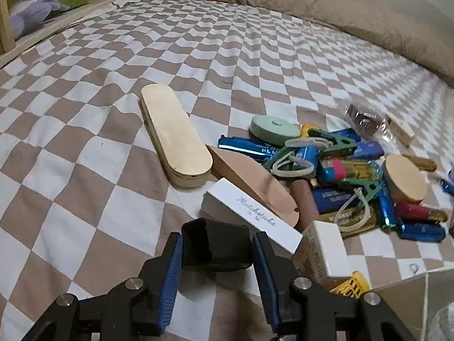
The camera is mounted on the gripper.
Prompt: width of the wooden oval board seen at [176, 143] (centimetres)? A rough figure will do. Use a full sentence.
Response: In reality, the wooden oval board seen at [176, 143] is 4 cm wide.

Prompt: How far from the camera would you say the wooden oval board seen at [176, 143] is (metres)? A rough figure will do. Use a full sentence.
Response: The depth of the wooden oval board seen at [176, 143] is 0.18 m.

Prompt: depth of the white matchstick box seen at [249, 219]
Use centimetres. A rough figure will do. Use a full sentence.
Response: From the viewpoint of this photo, the white matchstick box seen at [249, 219] is 14 cm away.

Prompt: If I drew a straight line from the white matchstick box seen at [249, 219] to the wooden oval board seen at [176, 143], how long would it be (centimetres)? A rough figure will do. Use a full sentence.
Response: The actual distance between the white matchstick box seen at [249, 219] and the wooden oval board seen at [176, 143] is close to 8 cm.

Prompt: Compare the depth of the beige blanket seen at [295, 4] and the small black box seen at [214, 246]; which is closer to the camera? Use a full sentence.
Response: Of the beige blanket seen at [295, 4] and the small black box seen at [214, 246], the one in front from the camera's view is the small black box.

